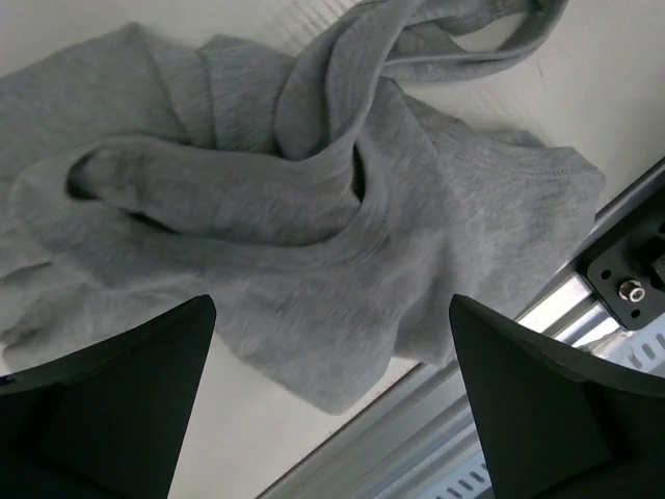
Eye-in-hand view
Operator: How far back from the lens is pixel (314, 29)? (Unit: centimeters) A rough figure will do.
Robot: 19cm
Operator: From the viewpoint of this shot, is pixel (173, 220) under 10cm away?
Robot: No
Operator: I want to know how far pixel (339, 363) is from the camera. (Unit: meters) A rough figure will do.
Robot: 0.20m
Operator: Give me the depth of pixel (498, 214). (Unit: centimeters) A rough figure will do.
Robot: 19cm
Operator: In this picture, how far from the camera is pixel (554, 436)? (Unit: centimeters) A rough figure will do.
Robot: 8cm
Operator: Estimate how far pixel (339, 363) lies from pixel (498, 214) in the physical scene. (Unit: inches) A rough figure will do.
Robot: 4in
